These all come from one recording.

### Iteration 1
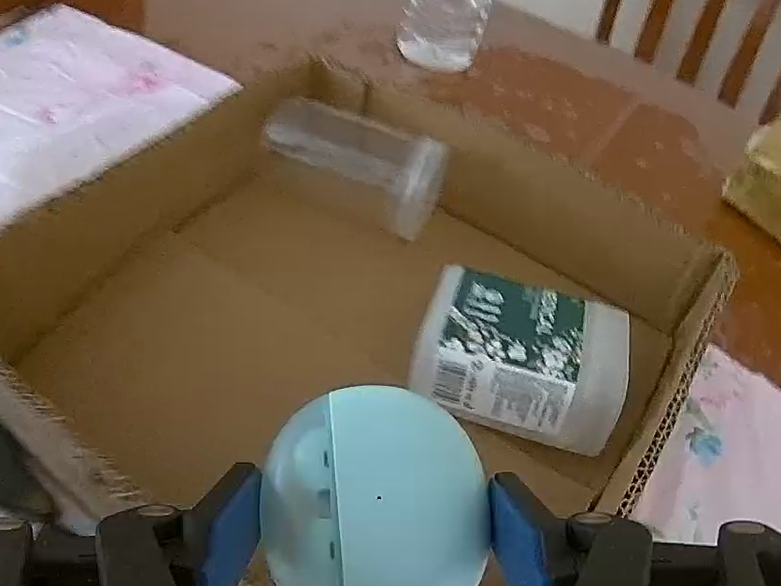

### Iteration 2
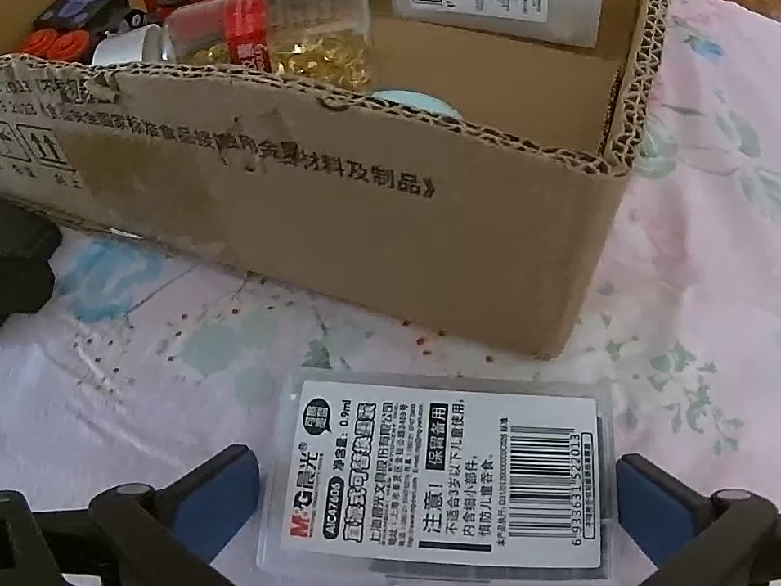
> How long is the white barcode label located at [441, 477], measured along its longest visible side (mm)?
80 mm
